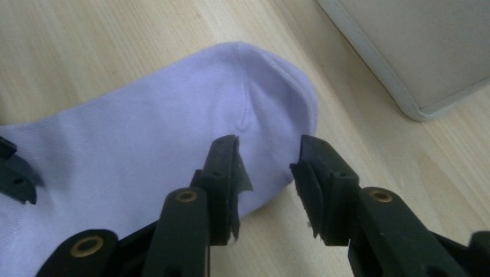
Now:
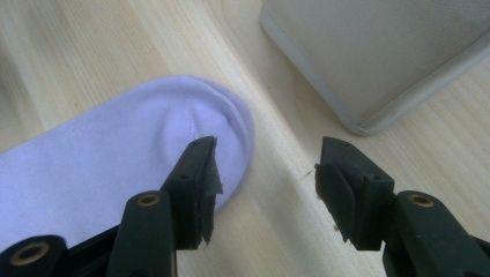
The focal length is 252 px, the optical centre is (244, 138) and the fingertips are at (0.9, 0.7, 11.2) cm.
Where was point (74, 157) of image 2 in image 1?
[119, 129]
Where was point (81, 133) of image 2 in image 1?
[128, 104]
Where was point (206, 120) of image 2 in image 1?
[264, 95]
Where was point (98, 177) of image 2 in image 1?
[146, 151]
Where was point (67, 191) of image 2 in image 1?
[113, 165]
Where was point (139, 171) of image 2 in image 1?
[191, 148]
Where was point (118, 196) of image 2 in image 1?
[168, 173]
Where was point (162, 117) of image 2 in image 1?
[216, 90]
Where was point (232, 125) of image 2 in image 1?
[293, 102]
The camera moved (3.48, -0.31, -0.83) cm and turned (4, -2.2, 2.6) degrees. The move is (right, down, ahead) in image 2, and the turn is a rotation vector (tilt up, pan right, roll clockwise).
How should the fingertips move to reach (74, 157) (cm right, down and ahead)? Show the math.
Match in image 1: (119, 129)
Lens distortion: small
With the camera's turn undone = (119, 129) rotated by (-4, 2.2, -2.6) degrees = (131, 152)
Parallax in x = 131 − 74 = 57 px
Pixels from centre = 131 − 244 = -113 px
Depth = (focal length × move right − pixels from centre × move ahead) / parallax = (252 × 3.48 − (-113) × (-0.83)) / 57 = (876.96 − 93.79) / 57 = 783.17 / 57 = 13.7 cm
Right of the camera = (x − centre x) × depth / focal length = (74 − 244) × 13.7 / 252 = -9.2 cm
Down from the camera = (y − centre y) × depth / focal length = (157 − 138) × 13.7 / 252 = 1.0 cm
From the fingertips = (right, down, depth) − fingertips = (-9.2, 1.0, 13.7) − (0.9, 0.7, 11.2) = (-10.1, 0.3, 2.5) cm
Between the fingers? no
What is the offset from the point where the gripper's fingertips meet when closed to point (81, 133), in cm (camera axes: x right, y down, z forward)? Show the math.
Match in image 1: (128, 104)
Lens distortion: small
With the camera's turn undone = (128, 104) rotated by (-4, 2.2, -2.6) degrees = (139, 127)
Parallax in x = 139 − 81 = 58 px
Pixels from centre = 139 − 244 = -105 px
Depth = (focal length × move right − pixels from centre × move ahead) / parallax = (252 × 3.48 − (-105) × (-0.83)) / 58 = (876.96 − 87.15) / 58 = 789.81 / 58 = 13.6 cm
Right of the camera = (x − centre x) × depth / focal length = (81 − 244) × 13.6 / 252 = -8.8 cm
Down from the camera = (y − centre y) × depth / focal length = (133 − 138) × 13.6 / 252 = -0.3 cm
From the fingertips = (right, down, depth) − fingertips = (-8.8, -0.3, 13.6) − (0.9, 0.7, 11.2) = (-9.7, -1.0, 2.4) cm
Between the fingers? no
